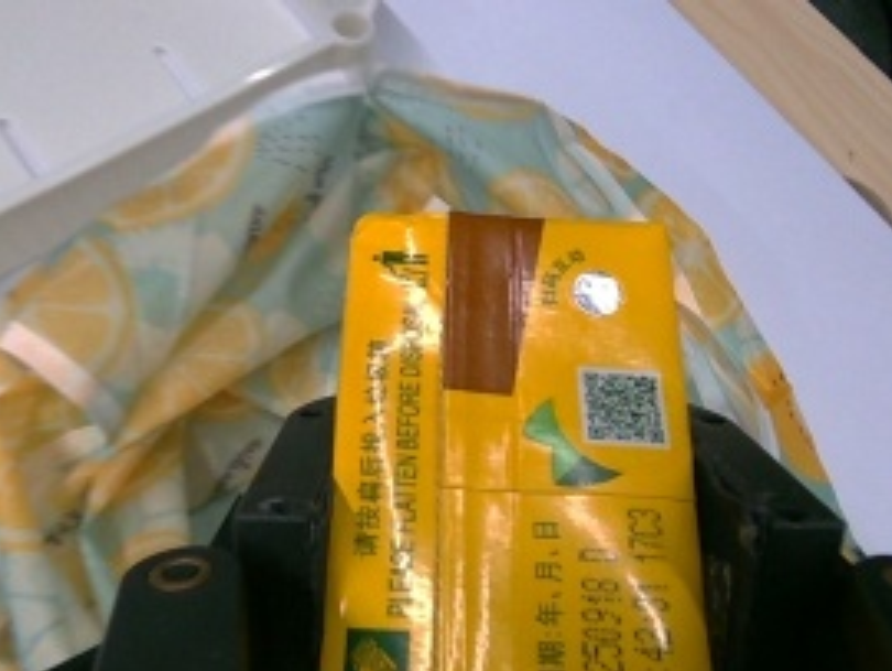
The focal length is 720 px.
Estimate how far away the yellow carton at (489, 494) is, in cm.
7.5
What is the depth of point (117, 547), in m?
0.18
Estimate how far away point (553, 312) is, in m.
0.08
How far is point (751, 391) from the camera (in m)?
0.23
